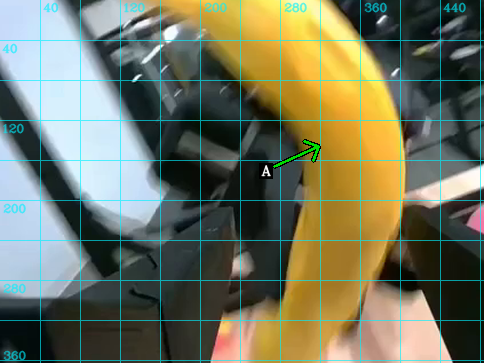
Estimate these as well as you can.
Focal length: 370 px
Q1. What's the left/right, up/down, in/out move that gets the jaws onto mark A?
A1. Left by 0 inches; up by 1 inch; forward by 0 inches

